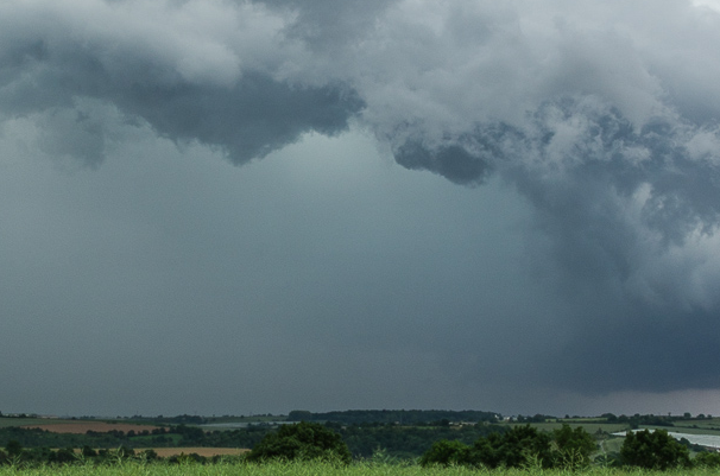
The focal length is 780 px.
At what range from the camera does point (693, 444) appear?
81.8ft

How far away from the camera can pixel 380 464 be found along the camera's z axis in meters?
13.5

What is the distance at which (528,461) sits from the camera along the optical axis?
734 inches

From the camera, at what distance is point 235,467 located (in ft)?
42.8

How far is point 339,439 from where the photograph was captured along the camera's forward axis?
23.8 metres

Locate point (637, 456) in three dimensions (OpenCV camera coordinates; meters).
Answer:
(8.70, 6.93, 24.39)

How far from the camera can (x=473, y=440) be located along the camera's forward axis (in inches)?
989

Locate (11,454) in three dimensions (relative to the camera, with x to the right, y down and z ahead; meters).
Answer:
(-5.90, 3.70, 13.12)

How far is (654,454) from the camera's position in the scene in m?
24.2

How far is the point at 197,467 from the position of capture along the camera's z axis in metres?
12.8

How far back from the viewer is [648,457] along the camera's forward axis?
24.0m

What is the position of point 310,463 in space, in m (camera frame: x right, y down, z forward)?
(-0.90, 4.16, 14.17)
